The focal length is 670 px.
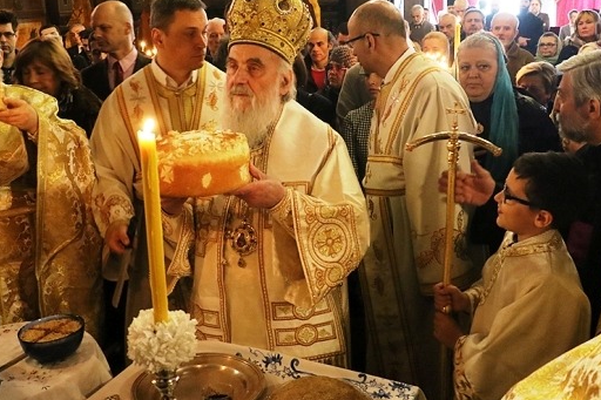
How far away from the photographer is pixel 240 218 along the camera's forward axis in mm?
2547

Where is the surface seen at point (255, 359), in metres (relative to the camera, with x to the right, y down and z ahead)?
(-0.14, 0.49, 2.10)

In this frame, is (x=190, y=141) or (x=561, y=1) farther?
(x=561, y=1)

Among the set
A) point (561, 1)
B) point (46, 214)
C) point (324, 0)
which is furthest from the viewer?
point (561, 1)

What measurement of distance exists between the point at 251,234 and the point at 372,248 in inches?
40.9

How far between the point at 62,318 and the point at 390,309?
167 cm

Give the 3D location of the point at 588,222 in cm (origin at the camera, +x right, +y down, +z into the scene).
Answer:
(113, 9, 264)

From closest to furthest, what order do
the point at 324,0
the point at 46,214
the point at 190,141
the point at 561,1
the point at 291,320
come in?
the point at 190,141, the point at 291,320, the point at 46,214, the point at 324,0, the point at 561,1

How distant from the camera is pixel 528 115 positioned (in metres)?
3.78

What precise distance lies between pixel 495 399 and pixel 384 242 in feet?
4.14

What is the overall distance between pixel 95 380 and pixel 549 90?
3.46m

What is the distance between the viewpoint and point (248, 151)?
2.10 meters

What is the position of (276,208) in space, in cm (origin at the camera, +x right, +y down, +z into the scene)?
(-8, 3, 232)

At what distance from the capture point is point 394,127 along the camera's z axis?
129 inches

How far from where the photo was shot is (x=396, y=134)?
3266mm

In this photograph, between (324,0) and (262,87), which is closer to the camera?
(262,87)

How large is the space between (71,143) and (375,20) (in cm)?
158

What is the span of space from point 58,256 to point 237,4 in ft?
4.53

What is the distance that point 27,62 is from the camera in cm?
391

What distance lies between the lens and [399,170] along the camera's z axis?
3308 mm

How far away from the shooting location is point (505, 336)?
2.14 meters

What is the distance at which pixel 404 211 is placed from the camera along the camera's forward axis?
3.36 meters

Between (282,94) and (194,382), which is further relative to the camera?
(282,94)
